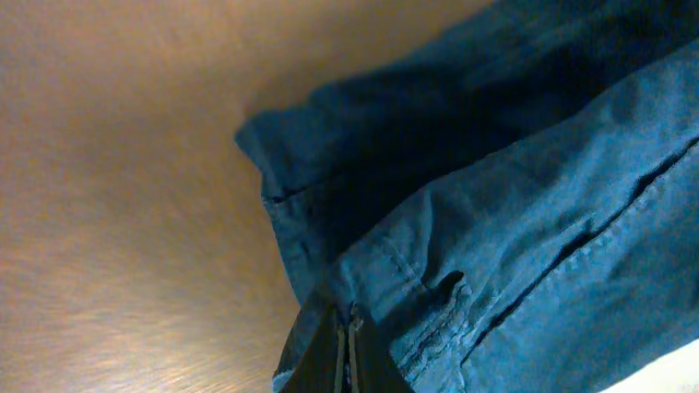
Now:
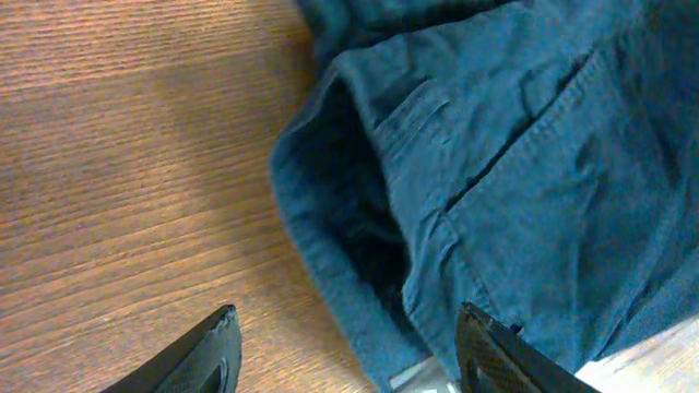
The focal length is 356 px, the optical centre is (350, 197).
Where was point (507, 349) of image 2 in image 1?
on the gripper
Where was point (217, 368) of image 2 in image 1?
on the gripper
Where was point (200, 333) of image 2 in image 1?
on the gripper
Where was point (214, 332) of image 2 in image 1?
on the gripper
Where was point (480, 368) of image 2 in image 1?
on the gripper
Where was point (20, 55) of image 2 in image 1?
out of view
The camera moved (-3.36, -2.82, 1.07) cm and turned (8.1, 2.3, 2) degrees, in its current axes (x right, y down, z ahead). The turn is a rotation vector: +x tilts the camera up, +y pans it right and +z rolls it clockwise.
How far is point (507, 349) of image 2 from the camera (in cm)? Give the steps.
Match in image 1: it moves with the camera, so can't triangulate
Depth by eye ≈ 6.8 cm
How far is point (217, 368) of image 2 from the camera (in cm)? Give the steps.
Match in image 1: it moves with the camera, so can't triangulate
Depth by eye ≈ 8.1 cm
